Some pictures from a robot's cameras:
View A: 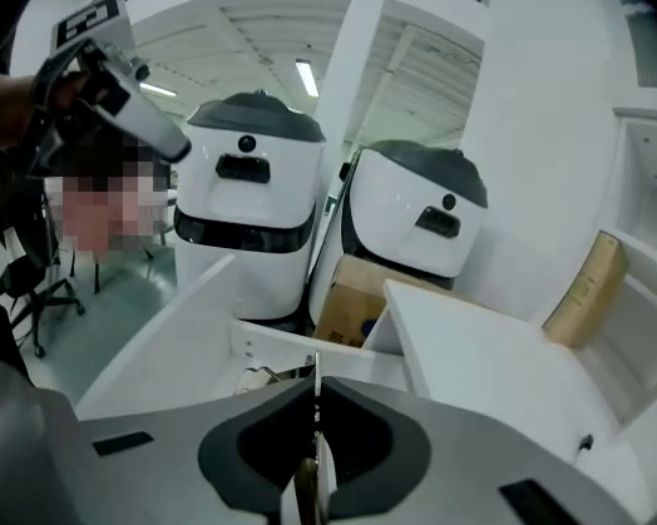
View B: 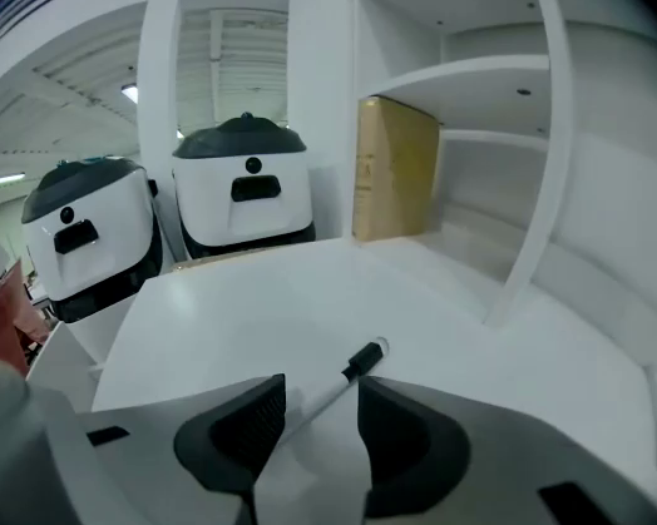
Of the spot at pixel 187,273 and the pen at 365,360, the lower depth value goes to the pen at 365,360.
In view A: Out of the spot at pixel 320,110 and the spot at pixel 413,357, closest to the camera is the spot at pixel 413,357.
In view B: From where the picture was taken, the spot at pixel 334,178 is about 84.3 cm away.
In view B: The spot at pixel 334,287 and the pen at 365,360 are 10.8 cm apart.
